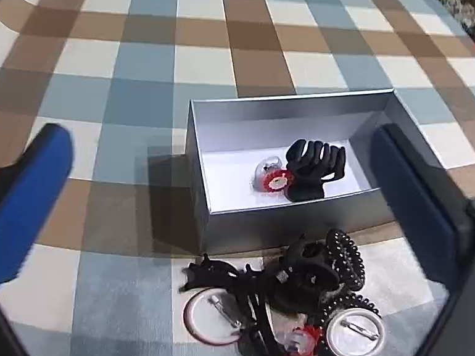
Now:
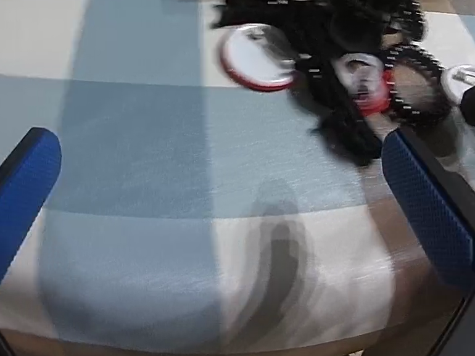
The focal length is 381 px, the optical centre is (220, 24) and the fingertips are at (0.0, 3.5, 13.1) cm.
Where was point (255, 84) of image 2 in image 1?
[211, 341]
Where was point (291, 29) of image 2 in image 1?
[242, 298]
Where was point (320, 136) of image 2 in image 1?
out of view
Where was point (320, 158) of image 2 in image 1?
out of view
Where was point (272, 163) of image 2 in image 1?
out of view
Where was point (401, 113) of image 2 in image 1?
out of view
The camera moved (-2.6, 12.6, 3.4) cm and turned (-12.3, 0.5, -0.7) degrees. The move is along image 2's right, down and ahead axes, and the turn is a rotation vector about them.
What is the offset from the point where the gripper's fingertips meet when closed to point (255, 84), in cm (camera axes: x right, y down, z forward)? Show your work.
In image 1: (211, 341)
Lens distortion: too large to triangulate
Estimated depth ≈ 17.5 cm
Right of the camera = (x − centre x) × depth / focal length = (255 − 220) × 17.5 / 381 = 1.6 cm
Down from the camera = (y − centre y) × depth / focal length = (84 − 24) × 17.5 / 381 = 2.8 cm
From the fingertips = (right, down, depth) − fingertips = (1.6, 2.8, 17.5) − (0.0, 3.5, 13.1) = (1.6, -0.7, 4.4) cm
Between the fingers? no
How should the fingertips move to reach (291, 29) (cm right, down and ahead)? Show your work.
In image 1: (242, 298)
Lens distortion: too large to triangulate
Estimated depth ≈ 19.3 cm
Right of the camera = (x − centre x) × depth / focal length = (291 − 220) × 19.3 / 381 = 3.6 cm
Down from the camera = (y − centre y) × depth / focal length = (29 − 24) × 19.3 / 381 = 0.3 cm
From the fingertips = (right, down, depth) − fingertips = (3.6, 0.3, 19.3) − (0.0, 3.5, 13.1) = (3.6, -3.2, 6.2) cm
Between the fingers? no
